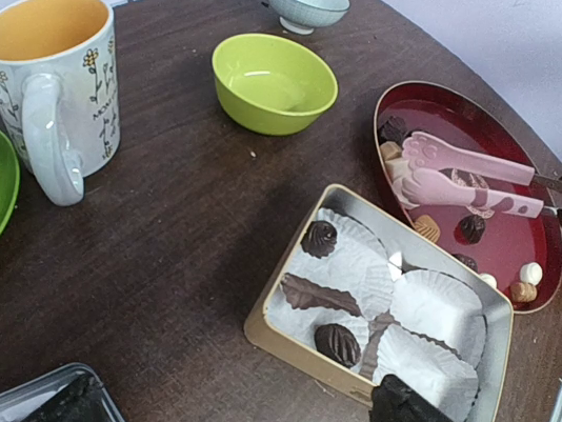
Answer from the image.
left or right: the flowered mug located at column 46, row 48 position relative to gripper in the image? left
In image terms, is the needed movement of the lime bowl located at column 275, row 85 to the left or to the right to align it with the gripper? left
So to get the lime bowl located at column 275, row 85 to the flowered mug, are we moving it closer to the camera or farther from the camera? closer
